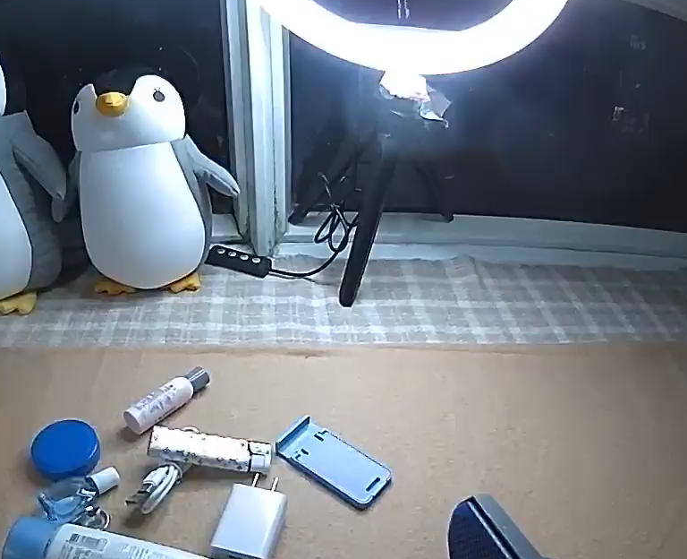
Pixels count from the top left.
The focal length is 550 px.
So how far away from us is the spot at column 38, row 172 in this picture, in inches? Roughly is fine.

It's 18 inches away.

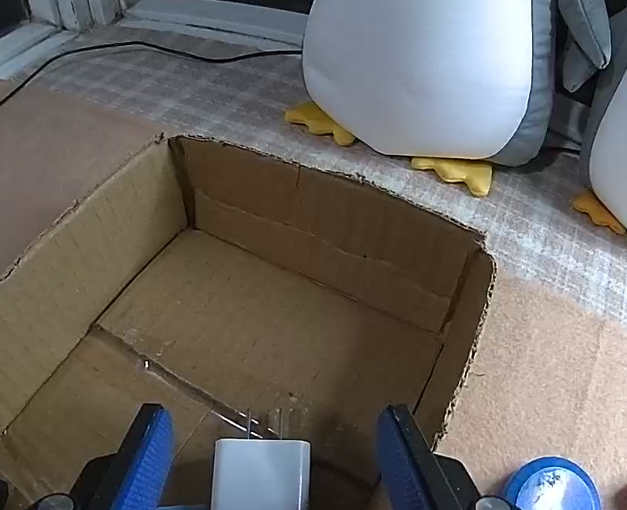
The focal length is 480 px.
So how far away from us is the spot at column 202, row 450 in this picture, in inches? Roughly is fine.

It's 7 inches away.

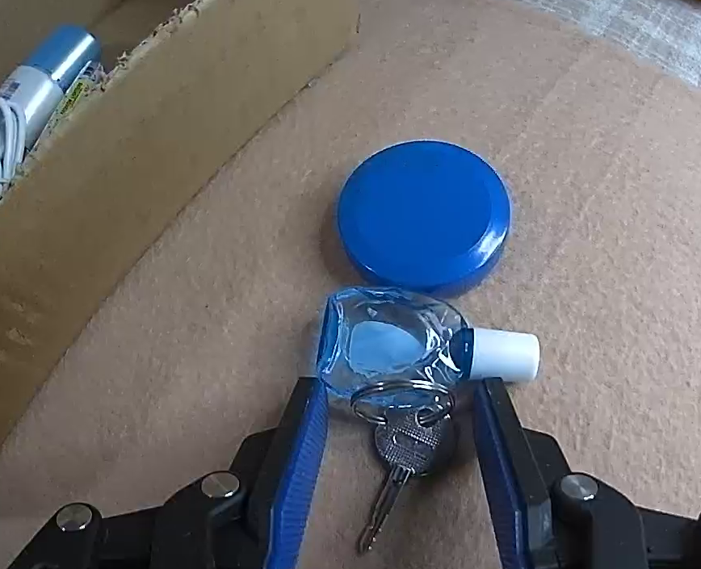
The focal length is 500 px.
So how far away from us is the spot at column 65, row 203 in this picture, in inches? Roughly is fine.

It's 5 inches away.

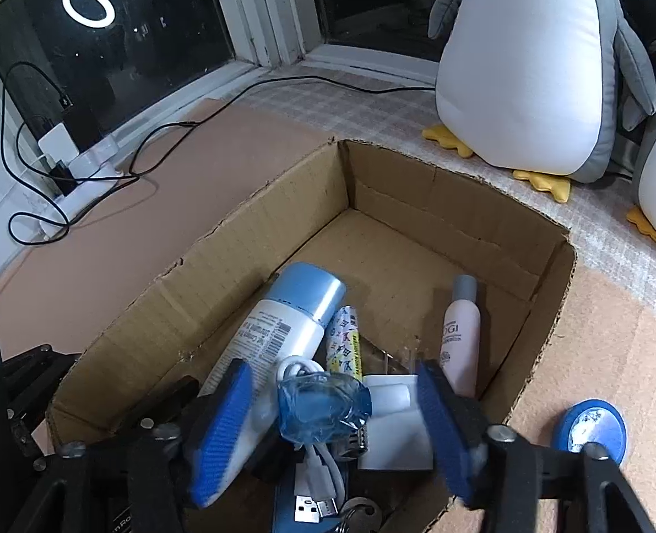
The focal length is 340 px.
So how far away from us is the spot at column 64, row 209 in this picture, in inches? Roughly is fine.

It's 13 inches away.

